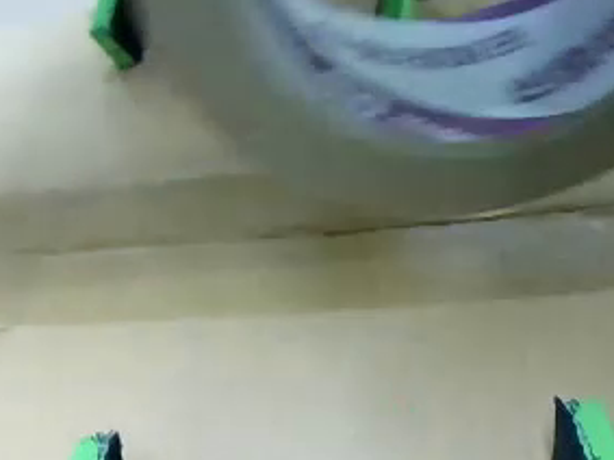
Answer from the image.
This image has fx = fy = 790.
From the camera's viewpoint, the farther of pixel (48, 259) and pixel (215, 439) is pixel (48, 259).
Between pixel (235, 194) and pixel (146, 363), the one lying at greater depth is pixel (235, 194).
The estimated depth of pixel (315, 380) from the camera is 6.4 inches.
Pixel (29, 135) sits 9.5 inches from the camera.
